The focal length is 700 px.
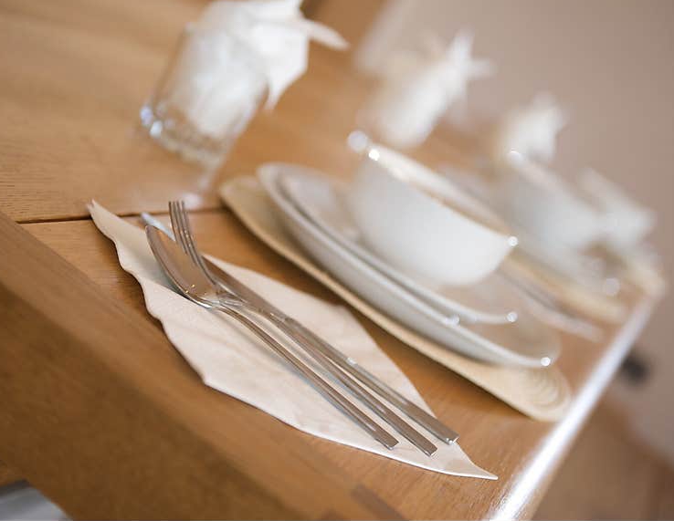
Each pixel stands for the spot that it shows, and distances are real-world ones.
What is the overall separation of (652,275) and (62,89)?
1.43m

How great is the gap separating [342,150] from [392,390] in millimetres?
725

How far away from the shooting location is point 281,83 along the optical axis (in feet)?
2.10

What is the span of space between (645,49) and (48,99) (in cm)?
302

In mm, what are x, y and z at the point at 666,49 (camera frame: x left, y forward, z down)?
(-1395, 2979, -893)

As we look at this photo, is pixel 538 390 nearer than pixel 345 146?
Yes

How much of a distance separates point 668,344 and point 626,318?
6.94 feet

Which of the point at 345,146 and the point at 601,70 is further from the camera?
the point at 601,70

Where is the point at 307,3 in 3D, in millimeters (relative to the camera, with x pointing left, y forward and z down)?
(117, 2764, -1012)

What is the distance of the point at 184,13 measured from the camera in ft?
4.51

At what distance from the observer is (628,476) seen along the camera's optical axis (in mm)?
2399

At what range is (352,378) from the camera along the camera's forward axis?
375mm

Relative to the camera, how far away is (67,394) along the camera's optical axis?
11.3 inches

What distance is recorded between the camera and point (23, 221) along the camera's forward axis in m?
0.36

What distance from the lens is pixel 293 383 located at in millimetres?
343

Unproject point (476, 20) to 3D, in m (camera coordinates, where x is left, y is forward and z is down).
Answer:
(-0.68, 3.43, -1.17)

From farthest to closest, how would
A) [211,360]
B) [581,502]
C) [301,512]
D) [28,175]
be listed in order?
[581,502] > [28,175] > [211,360] > [301,512]

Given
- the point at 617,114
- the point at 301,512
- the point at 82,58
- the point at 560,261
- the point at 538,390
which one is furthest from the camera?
the point at 617,114

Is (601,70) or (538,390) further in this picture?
(601,70)

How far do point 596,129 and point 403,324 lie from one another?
2925mm

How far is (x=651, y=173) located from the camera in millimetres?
2972

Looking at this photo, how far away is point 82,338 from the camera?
0.28 m

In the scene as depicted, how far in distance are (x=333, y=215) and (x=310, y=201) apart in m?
0.03
